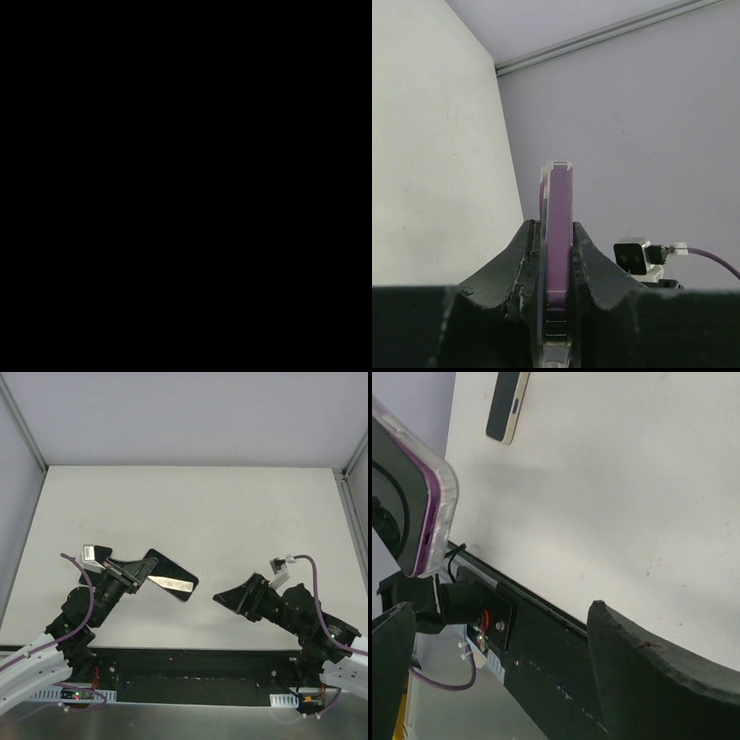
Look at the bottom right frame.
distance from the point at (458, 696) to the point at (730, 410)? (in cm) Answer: 57.1
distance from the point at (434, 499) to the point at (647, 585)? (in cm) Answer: 20.4
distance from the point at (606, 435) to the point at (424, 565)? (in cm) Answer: 24.0
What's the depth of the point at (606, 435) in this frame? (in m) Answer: 0.366
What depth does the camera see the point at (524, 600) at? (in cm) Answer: 46.4
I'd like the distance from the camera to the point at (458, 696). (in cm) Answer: 62.3
